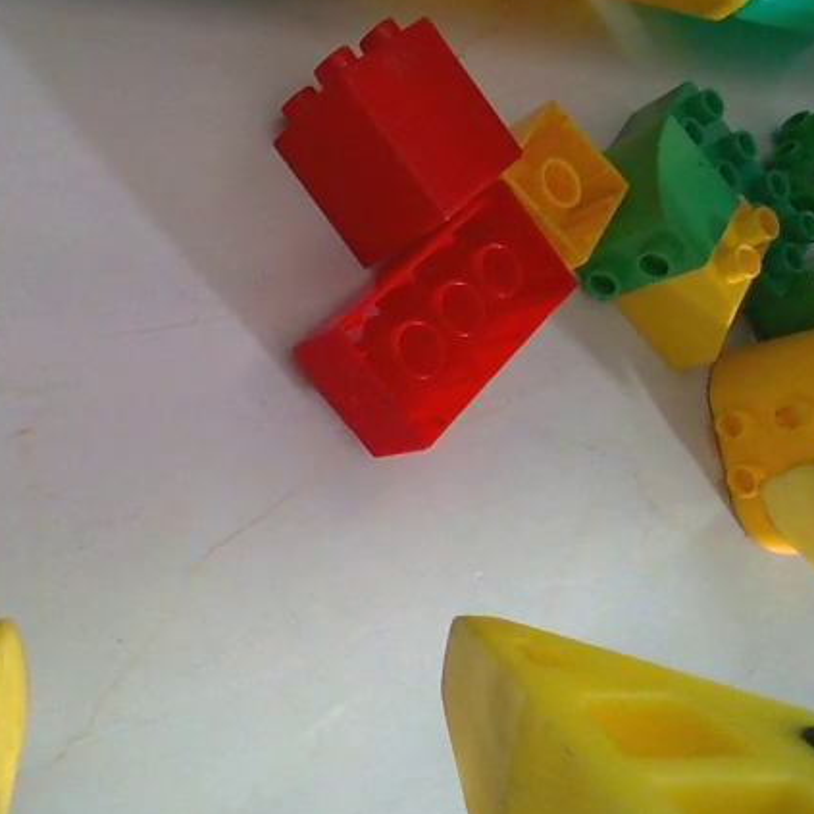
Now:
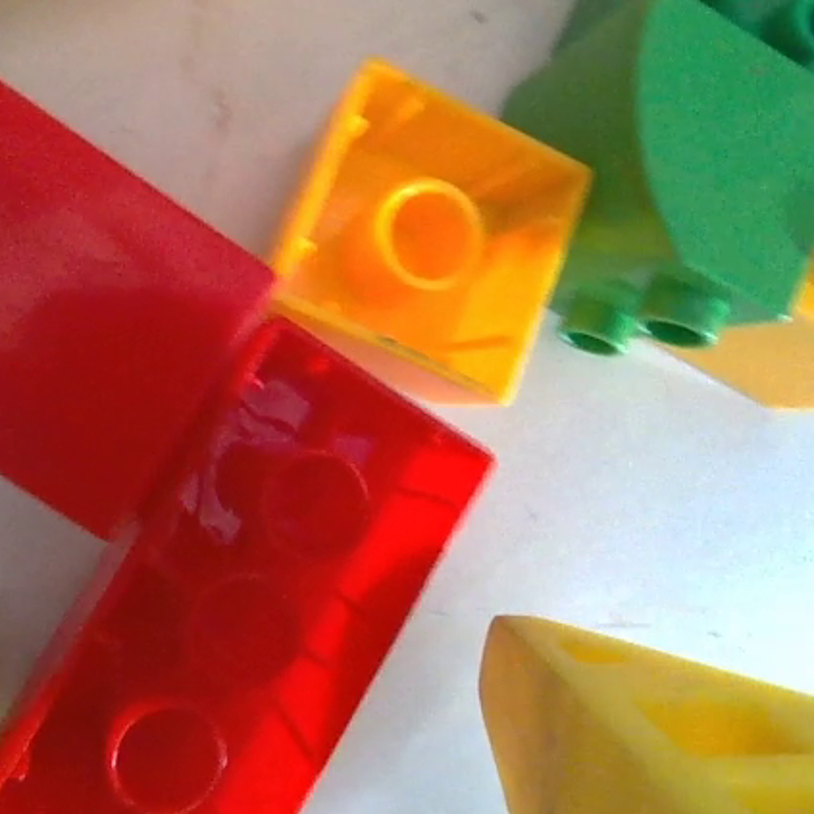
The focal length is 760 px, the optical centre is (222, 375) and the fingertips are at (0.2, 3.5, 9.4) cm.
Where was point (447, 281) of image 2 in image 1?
[566, 204]
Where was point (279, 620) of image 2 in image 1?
[475, 311]
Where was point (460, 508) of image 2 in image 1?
[557, 302]
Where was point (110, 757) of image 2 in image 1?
[395, 339]
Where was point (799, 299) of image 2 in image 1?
[709, 266]
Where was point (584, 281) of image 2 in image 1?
[609, 246]
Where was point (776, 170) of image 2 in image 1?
[707, 204]
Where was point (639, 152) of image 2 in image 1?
[656, 173]
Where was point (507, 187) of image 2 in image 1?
[592, 182]
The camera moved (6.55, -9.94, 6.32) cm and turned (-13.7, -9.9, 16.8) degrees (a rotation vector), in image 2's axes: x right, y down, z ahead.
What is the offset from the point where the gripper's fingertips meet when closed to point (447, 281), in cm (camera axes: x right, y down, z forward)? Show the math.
Same point in image 1: (566, 204)
Lens distortion: small
Without the rotation = (566, 204) rotated by (13.7, 9.9, -16.8) degrees = (678, -169)
Disparity in y = -169 - 281 = -450 px
Pixels from centre = -169 - 375 = -544 px
Depth = (focal length * move down - pixels from centre * move ahead) / disparity = (760 * (-9.94) - (-544) * 6.32) / (-450) = (-7554.4 - (-3438.08)) / (-450) = -4116.32 / (-450) = 9.1 cm
Right of the camera = (x - centre x) * depth / focal length = (447 - 222) * 9.1 / 760 = 2.7 cm
Down from the camera = (y - centre y) * depth / focal length = (281 - 375) * 9.1 / 760 = -1.1 cm
Offset = (right, down, depth) - fingertips = (2.7, -1.1, 9.1) - (0.2, 3.5, 9.4) = (2.5, -4.6, -0.3) cm
Between the fingers? no
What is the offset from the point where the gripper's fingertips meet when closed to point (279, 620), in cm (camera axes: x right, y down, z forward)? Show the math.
Same point in image 1: (475, 311)
Lens distortion: small
Without the rotation = (475, 311) rotated by (13.7, 9.9, -16.8) degrees = (589, 6)
Disparity in y = 6 - 620 = -614 px
Pixels from centre = 6 - 375 = -369 px
Depth = (focal length * move down - pixels from centre * move ahead) / disparity = (760 * (-9.94) - (-369) * 6.32) / (-614) = (-7554.4 - (-2332.08)) / (-614) = -5222.32 / (-614) = 8.5 cm
Right of the camera = (x - centre x) * depth / focal length = (279 - 222) * 8.5 / 760 = 0.6 cm
Down from the camera = (y - centre y) * depth / focal length = (620 - 375) * 8.5 / 760 = 2.7 cm
Offset = (right, down, depth) - fingertips = (0.6, 2.7, 8.5) - (0.2, 3.5, 9.4) = (0.4, -0.8, -0.9) cm
Between the fingers? maybe
